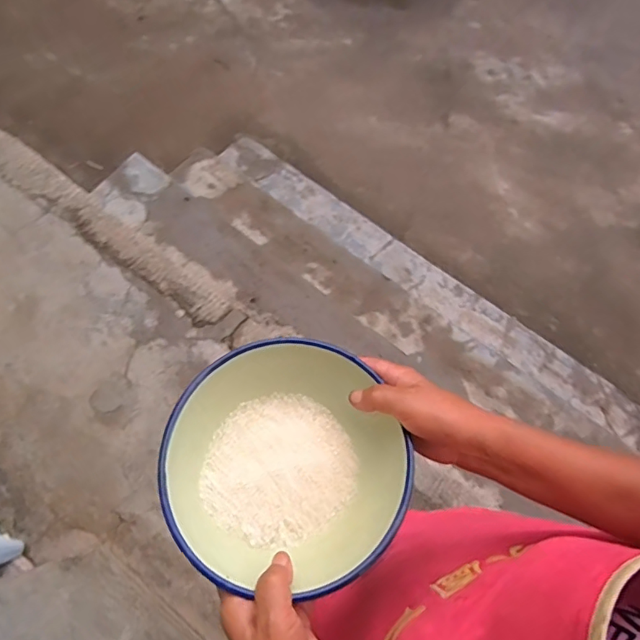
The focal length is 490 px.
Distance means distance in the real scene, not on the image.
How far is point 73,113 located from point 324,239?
1.392m

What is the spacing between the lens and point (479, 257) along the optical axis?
2195mm

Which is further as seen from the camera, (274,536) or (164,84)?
(164,84)

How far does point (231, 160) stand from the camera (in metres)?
2.164

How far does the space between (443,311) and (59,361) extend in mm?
1416

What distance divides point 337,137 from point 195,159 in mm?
689

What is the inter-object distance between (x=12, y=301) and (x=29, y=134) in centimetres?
128.7

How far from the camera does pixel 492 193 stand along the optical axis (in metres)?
2.313

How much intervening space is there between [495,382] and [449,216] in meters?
0.860

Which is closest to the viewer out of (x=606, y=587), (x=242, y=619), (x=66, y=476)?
(x=606, y=587)

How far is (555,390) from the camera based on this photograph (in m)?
1.952

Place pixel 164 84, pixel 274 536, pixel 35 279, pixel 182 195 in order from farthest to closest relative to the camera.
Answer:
pixel 164 84 → pixel 182 195 → pixel 35 279 → pixel 274 536

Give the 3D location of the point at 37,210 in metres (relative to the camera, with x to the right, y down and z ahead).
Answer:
(-0.836, -0.324, 1.443)

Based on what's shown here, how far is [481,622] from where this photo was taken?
0.892 ft

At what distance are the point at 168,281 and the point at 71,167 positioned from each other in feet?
4.211

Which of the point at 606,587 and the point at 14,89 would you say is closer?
the point at 606,587

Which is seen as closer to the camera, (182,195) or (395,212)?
(182,195)

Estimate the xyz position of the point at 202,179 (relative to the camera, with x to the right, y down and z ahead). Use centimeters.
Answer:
(-47.0, -56.2, 195.0)

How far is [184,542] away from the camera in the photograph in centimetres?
35.3

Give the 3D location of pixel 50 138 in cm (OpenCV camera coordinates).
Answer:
(-123.9, -83.4, 224.3)

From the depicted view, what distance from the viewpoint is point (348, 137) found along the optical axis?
2277 mm

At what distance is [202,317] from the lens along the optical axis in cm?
136.0

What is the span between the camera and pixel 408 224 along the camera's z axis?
227.0cm
